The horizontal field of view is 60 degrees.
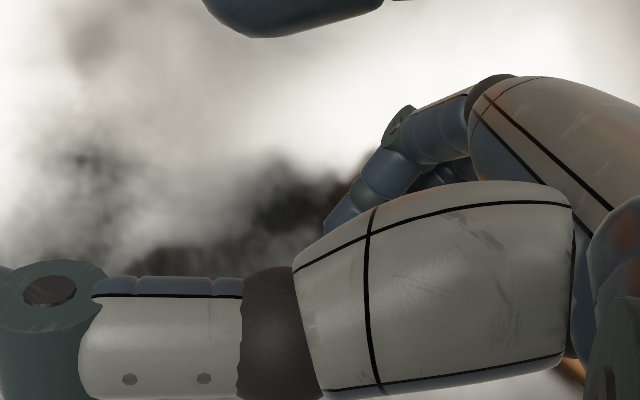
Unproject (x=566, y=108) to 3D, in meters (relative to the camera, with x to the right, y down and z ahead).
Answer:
(0.042, -0.016, 0.095)

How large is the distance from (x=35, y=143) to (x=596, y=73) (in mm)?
262

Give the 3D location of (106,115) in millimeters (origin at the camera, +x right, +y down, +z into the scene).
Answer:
(-69, -27, 178)

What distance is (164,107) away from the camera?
18.7 centimetres

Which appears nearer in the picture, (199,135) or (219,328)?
(219,328)

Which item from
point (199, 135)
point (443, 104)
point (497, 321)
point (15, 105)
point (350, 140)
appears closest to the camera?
point (497, 321)

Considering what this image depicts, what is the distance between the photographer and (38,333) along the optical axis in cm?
7.3

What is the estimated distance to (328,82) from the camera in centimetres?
21.5

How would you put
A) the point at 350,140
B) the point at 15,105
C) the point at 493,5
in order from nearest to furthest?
the point at 15,105 < the point at 350,140 < the point at 493,5

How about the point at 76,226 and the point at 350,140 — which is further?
the point at 350,140

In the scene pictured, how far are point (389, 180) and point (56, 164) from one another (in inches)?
4.04

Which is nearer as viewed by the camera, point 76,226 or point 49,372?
point 49,372

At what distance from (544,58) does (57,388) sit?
0.849 ft

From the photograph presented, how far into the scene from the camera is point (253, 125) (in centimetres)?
20.1

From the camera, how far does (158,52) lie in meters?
0.19

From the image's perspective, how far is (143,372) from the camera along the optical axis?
79 mm

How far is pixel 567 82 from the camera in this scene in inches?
4.22

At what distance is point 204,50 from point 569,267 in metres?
0.15

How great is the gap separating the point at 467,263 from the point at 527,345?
0.01 metres

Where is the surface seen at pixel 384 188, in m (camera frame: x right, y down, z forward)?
(0.020, -0.004, 0.172)

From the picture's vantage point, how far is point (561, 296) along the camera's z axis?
0.07 m

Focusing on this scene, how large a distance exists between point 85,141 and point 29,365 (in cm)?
11.3

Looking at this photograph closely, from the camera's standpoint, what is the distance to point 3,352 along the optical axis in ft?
0.25
